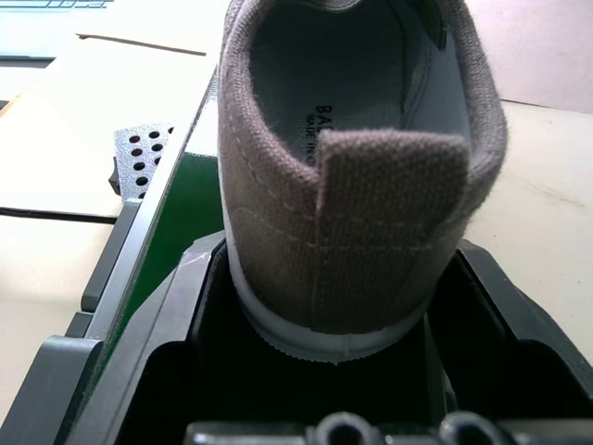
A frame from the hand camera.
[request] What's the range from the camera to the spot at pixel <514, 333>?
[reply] Approximately 6.0 cm.
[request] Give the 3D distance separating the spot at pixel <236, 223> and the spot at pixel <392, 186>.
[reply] Approximately 2.8 cm.
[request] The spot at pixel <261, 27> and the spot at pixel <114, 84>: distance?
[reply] Approximately 20.8 cm.
